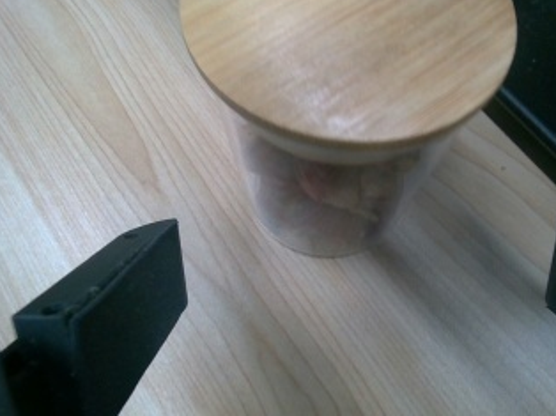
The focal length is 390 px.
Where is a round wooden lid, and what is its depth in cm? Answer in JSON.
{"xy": [353, 68], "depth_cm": 6.9}
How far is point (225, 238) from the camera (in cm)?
14.3
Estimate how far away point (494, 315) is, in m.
0.140
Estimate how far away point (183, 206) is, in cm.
14.6
